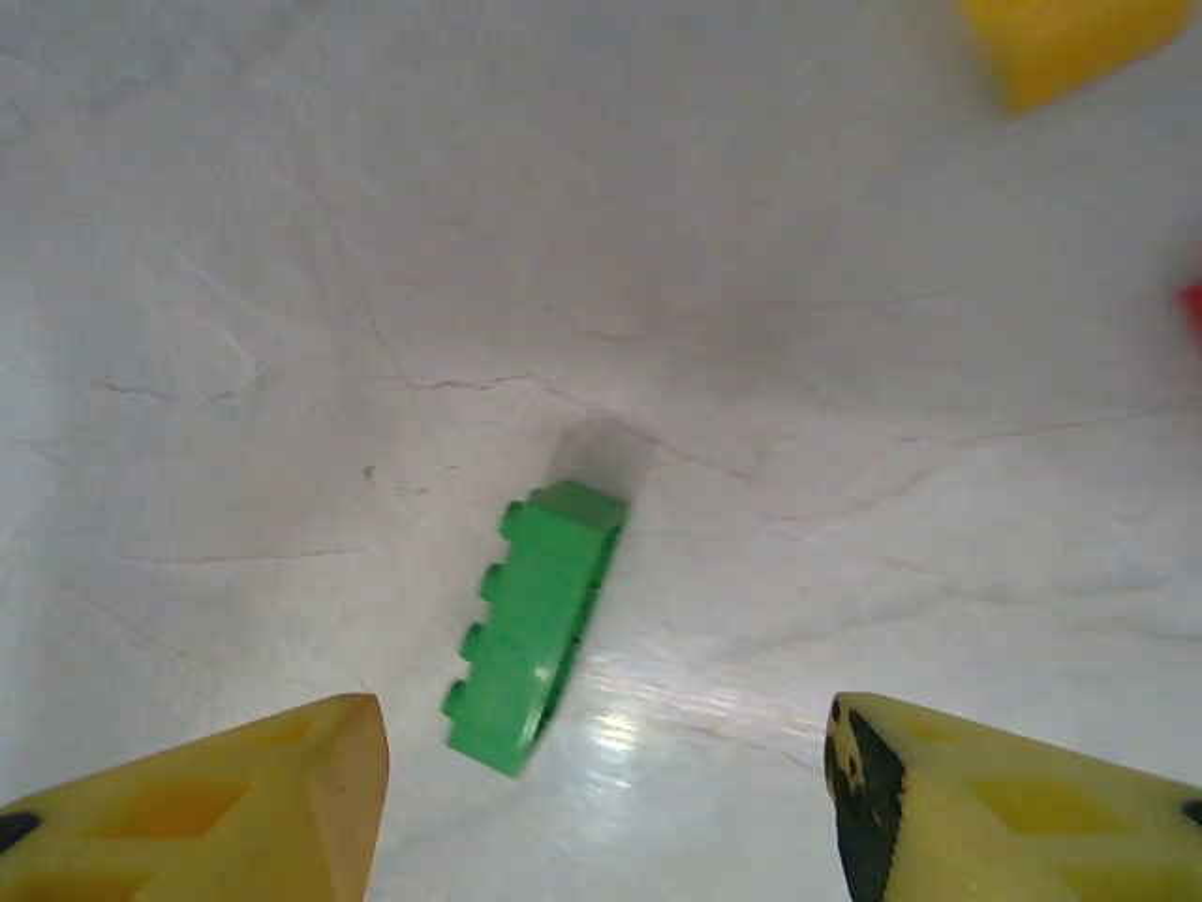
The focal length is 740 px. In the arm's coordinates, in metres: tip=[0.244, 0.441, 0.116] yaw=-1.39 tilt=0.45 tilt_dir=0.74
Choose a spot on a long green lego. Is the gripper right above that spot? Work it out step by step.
Long green lego: at (536, 626)
Spot straight below the gripper: (696, 562)
Gap right in the picture ≈ -0.031 m
Gap up in the picture ≈ -0.009 m
Picture right, in the arm's axes = (cos(yaw), sin(yaw)) = (cos(-1.39), sin(-1.39)) = (0.180, -0.984)
Picture up, in the arm's axes = (-sin(yaw), cos(yaw)) = (0.984, 0.180)
Move = gap right × picture right + gap up × picture up = -0.031 × (0.180, -0.984) + (-0.009) × (0.984, 0.180) = (-0.014, 0.029) m
Goal = tip + move = (0.244, 0.441) + (-0.014, 0.029) = (0.230, 0.470) m
Distance to move = √((-0.014)² + 0.029²) = 0.032 m
Lined up (within 0.02 m)? 0.032 ≥ 0.02, so no
